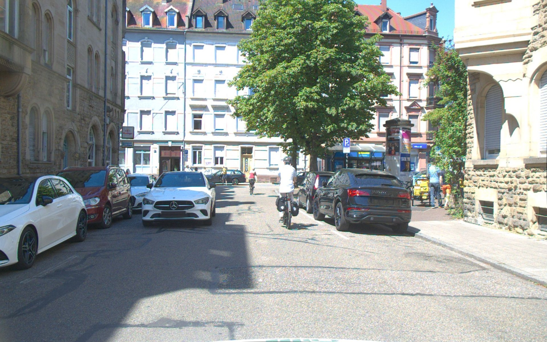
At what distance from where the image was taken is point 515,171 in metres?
11.6

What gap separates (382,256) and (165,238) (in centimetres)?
467

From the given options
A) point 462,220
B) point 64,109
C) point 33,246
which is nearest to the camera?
point 33,246

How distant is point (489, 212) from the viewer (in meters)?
13.2

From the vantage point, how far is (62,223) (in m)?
8.66

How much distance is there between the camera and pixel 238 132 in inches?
1986

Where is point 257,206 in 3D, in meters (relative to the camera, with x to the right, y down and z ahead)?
(-0.90, 1.60, 20.17)

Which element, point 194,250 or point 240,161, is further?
point 240,161

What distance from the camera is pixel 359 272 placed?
7.01m

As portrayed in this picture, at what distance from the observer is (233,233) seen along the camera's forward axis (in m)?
10.7

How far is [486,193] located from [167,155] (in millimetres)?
41020

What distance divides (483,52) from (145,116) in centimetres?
4277

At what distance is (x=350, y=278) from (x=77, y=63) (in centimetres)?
2067

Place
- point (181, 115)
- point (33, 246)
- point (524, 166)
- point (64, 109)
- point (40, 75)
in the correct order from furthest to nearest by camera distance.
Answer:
point (181, 115) → point (64, 109) → point (40, 75) → point (524, 166) → point (33, 246)

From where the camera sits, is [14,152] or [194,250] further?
[14,152]

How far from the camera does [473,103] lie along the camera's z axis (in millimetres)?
13898

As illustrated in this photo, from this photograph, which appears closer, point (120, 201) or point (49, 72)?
point (120, 201)

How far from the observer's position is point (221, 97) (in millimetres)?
50401

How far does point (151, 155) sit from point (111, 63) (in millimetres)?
22113

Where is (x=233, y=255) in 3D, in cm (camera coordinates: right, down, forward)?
(-78, 144, 799)

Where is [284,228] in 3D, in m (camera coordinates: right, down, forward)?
(0.18, 1.51, 12.12)

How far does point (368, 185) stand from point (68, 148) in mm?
16841

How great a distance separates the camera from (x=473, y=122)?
1385 cm
